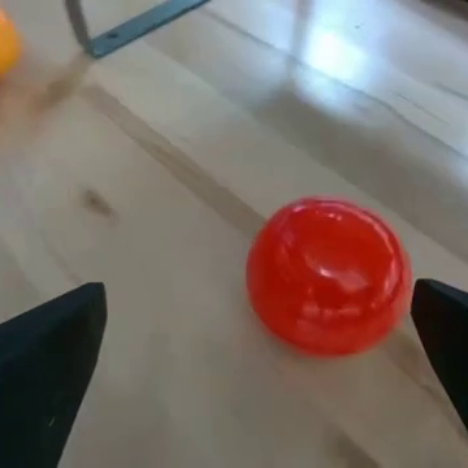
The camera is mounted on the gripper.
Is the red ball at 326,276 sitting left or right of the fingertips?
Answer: Right.
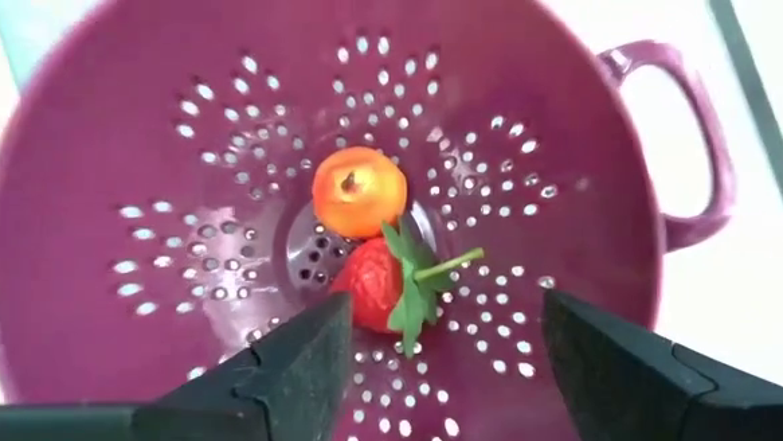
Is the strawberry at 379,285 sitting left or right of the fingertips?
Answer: Left.
